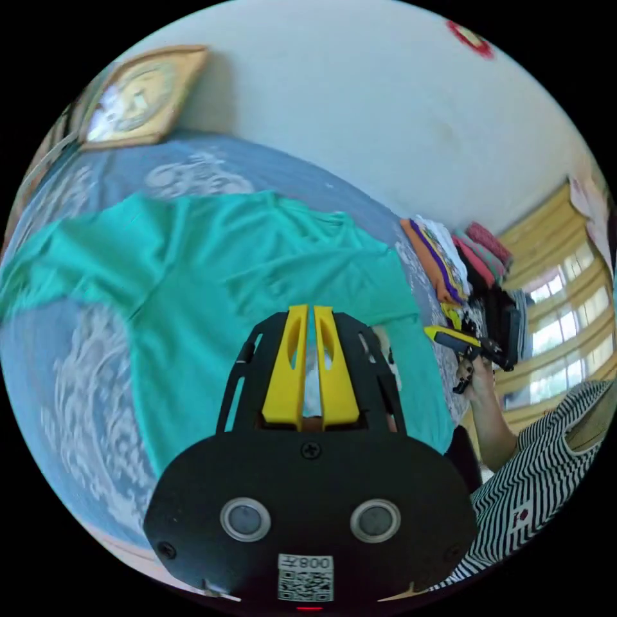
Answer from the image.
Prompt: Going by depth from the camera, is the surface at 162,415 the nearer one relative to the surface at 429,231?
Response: Yes.

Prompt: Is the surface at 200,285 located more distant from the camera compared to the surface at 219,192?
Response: No.

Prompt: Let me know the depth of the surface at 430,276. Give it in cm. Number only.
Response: 76.6

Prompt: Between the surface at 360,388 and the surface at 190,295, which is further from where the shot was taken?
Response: surface at 190,295

